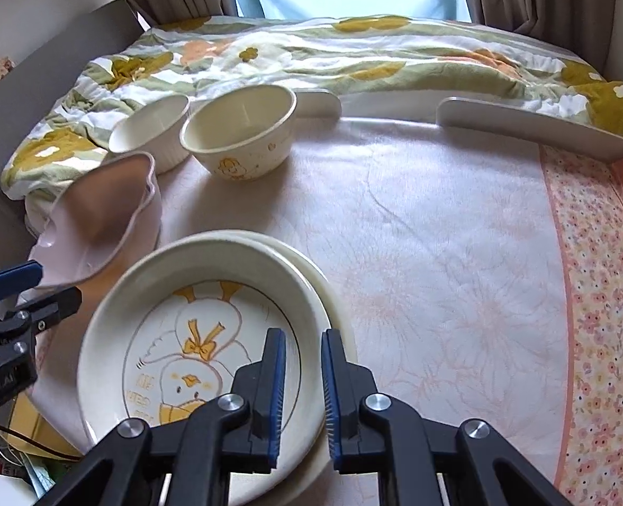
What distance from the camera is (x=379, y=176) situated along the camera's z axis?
28.4 cm

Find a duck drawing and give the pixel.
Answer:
(205, 336)

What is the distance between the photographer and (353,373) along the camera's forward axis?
0.297 feet

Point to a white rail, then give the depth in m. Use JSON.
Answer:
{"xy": [538, 125], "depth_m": 0.260}

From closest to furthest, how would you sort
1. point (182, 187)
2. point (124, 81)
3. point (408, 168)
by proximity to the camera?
point (408, 168) → point (182, 187) → point (124, 81)

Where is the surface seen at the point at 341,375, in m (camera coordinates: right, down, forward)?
(0.009, 0.035, 0.089)

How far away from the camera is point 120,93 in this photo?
0.853 metres

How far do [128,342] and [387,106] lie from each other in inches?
23.49

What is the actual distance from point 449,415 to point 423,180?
19.4 centimetres

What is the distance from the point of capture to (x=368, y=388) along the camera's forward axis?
0.276 ft

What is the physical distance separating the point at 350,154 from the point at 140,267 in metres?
0.215

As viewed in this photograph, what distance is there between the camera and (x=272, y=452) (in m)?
0.065

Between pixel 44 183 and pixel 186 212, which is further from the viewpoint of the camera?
pixel 44 183

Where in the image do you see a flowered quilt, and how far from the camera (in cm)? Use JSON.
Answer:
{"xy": [300, 51], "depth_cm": 85.2}

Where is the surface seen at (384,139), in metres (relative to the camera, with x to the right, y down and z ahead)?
(0.074, -0.115, 0.309)

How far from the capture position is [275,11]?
48.87 inches

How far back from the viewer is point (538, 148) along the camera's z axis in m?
0.269

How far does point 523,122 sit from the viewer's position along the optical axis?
0.874 ft

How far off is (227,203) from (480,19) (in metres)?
1.334

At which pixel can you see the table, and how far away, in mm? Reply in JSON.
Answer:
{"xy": [432, 236], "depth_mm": 242}

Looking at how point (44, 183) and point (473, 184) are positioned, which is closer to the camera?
point (473, 184)
